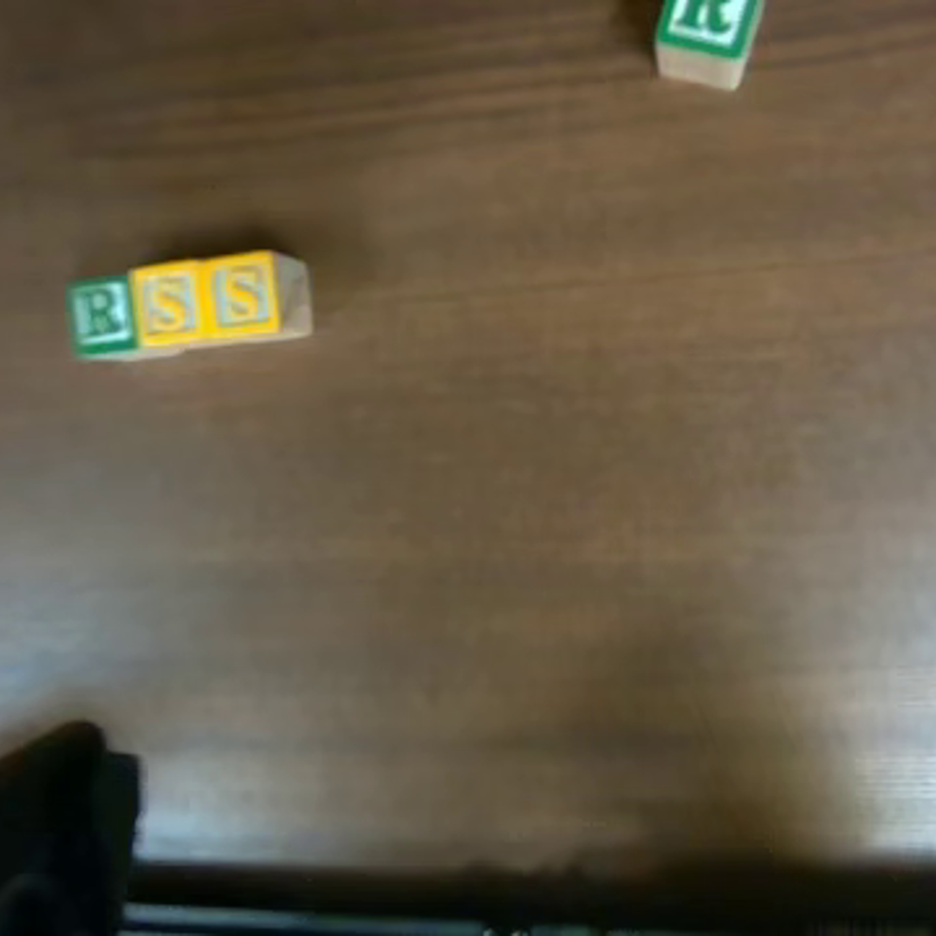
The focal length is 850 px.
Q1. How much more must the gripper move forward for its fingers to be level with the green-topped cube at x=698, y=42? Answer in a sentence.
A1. The remaining forward travel before the fingers are even with the green-topped cube at x=698, y=42 is 9.6 in.

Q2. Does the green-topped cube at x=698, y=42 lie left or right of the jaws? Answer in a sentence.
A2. Relative to the gripper, the green-topped cube at x=698, y=42 is on the right.

